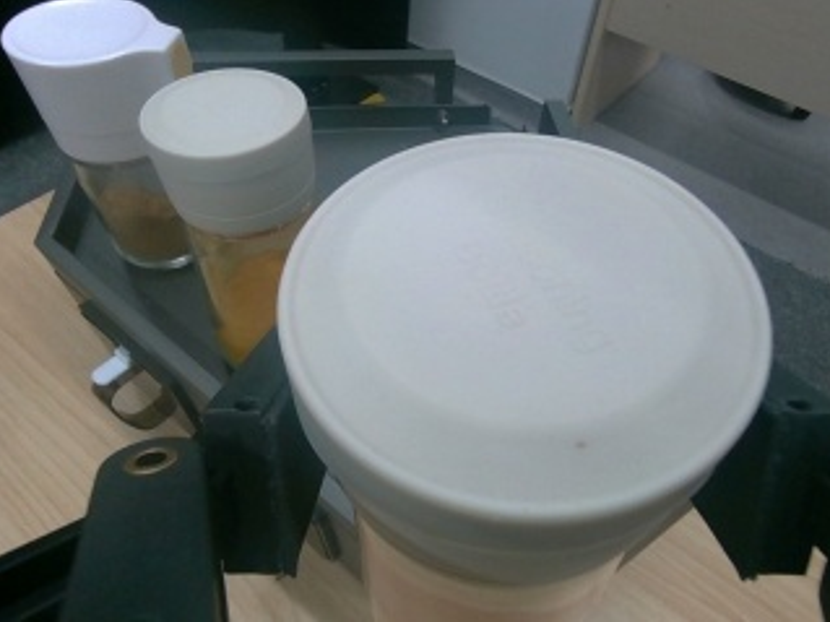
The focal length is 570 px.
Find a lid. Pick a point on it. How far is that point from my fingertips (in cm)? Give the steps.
Where the fingertips would meet: pixel (491, 343), depth ~ 11.2 cm
Lid: pixel (92, 50), depth ~ 21.3 cm
Ahead = object depth - fingertip depth = 21.3 - 11.2 = 10.1 cm
Right of the fingertips ~ -14.3 cm
Down from the fingertips ~ -10.5 cm
Straight-line distance = sqrt(ahead**2 + right**2 + down**2) = sqrt(10.1**2 + (-14.3)**2 + (-10.5)**2) = 20.4 cm
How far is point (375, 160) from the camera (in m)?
0.370
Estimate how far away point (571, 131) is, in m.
0.321
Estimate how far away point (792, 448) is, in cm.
7.0
